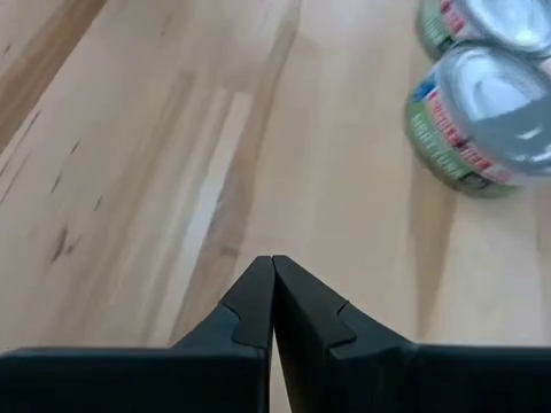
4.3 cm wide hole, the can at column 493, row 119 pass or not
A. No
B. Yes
A
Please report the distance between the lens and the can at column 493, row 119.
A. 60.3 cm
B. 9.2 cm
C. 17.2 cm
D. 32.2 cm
C
